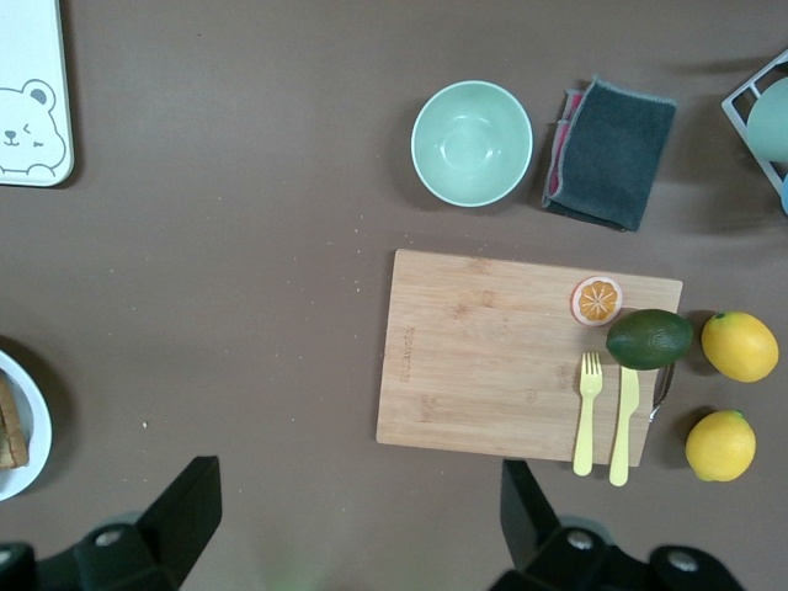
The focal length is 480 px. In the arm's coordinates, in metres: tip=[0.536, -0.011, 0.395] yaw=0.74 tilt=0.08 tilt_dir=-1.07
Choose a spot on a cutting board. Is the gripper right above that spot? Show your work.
Cutting board: at (485, 339)
Going straight down, the gripper lands at: (390, 284)
Offset right in the image ≈ 0.111 m
Offset up in the image ≈ -0.064 m
Image right, in the arm's axes = (cos(yaw), sin(yaw)) = (cos(0.74), sin(0.74)) = (0.738, 0.674)
Image up, in the arm's axes = (-sin(yaw), cos(yaw)) = (-0.674, 0.738)
Move = offset right * image right + offset up * image up = 0.111 * (0.738, 0.674) + (-0.064) * (-0.674, 0.738) = (0.125, 0.028) m
Target = tip + move = (0.536, -0.011) + (0.125, 0.028) = (0.661, 0.017) m
Distance to move = sqrt(0.125^2 + 0.028^2) = 0.128 m
Lined up (within 0.02 m)? 0.128 >= 0.02, so no
